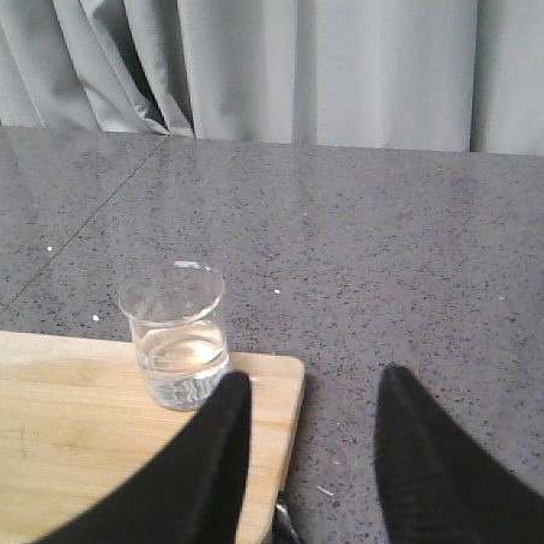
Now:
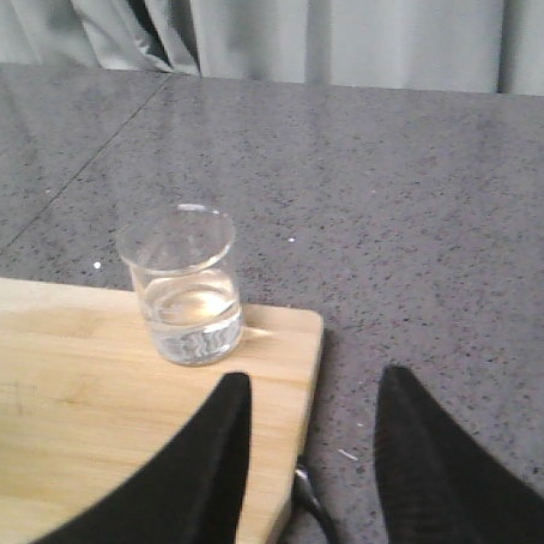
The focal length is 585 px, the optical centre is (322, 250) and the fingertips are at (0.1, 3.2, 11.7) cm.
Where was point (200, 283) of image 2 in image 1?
[192, 333]
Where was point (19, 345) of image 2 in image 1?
[24, 394]
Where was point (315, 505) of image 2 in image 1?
[294, 537]
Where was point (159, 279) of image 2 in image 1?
[155, 330]
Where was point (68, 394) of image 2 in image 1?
[69, 439]
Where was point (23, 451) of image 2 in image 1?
[26, 492]
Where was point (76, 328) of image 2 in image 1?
[76, 377]
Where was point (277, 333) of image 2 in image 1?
[261, 379]
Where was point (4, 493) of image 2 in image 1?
[7, 530]
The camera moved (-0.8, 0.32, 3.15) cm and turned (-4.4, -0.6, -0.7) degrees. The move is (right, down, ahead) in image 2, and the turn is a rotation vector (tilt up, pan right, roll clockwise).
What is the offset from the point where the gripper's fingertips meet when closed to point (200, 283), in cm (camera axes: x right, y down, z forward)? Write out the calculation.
In image 1: (192, 333)
Lens distortion: small
Without the rotation = (192, 333) rotated by (4.4, 0.6, 0.7) degrees = (199, 286)
Parallax in y = 286 - 283 = 3 px, too small to triangulate
Depth by eye: about 24.2 cm
Right of the camera = (x - centre x) * depth / focal length = (200 - 322) * 24.2 / 585 = -5.0 cm
Down from the camera = (y - centre y) * depth / focal length = (283 - 250) * 24.2 / 585 = 1.4 cm
Offset = (right, down, depth) - fingertips = (-5.0, 1.4, 24.2) - (0.1, 3.2, 11.7) = (-5.1, -1.8, 12.5) cm
Between the fingers? no
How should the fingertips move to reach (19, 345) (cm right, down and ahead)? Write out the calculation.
In image 1: (24, 394)
Lens distortion: small
Without the rotation = (24, 394) rotated by (4.4, 0.6, 0.7) degrees = (35, 343)
Parallax in x = 35 - 19 = 16 px
Pixels from centre = 35 - 322 = -287 px
Depth = (focal length * move right - pixels from centre * move ahead) / parallax = (585 * (-0.8) - (-287) * 3.15) / 16 = (-468 - (-904.05)) / 16 = 436.05 / 16 = 27.3 cm
Right of the camera: about -14.0 cm
Down from the camera: about 4.4 cm
Offset = (right, down, depth) - fingertips = (-14.0, 4.4, 27.3) - (0.1, 3.2, 11.7) = (-14.1, 1.2, 15.6) cm
Between the fingers? no
